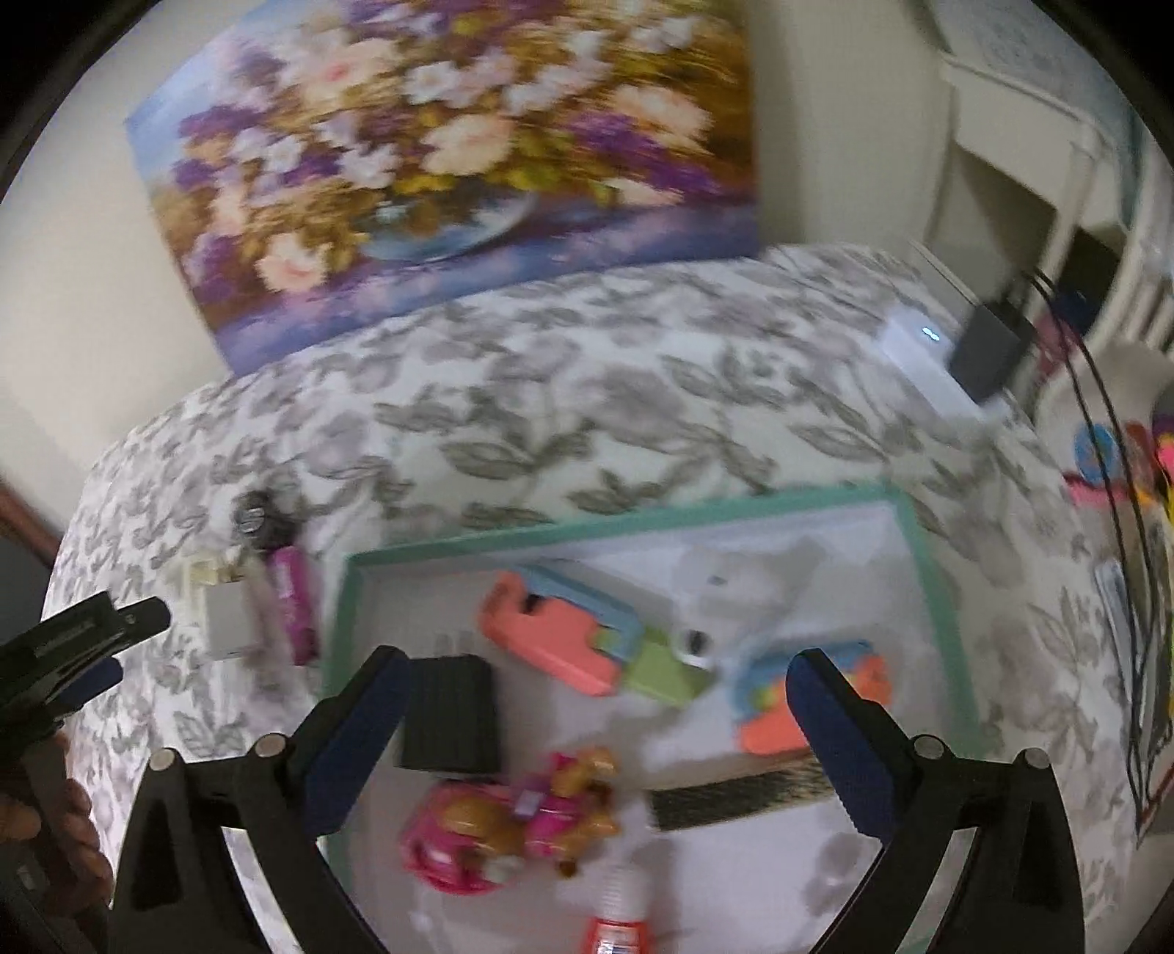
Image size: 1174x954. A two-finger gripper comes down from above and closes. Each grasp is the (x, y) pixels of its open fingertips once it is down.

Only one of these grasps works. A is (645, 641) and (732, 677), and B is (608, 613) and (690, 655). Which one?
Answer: A

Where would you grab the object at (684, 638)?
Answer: [[656, 682], [721, 638]]

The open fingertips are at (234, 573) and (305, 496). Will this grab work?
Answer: No

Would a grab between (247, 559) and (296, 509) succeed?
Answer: Yes

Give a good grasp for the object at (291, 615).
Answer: [[249, 567], [300, 511]]

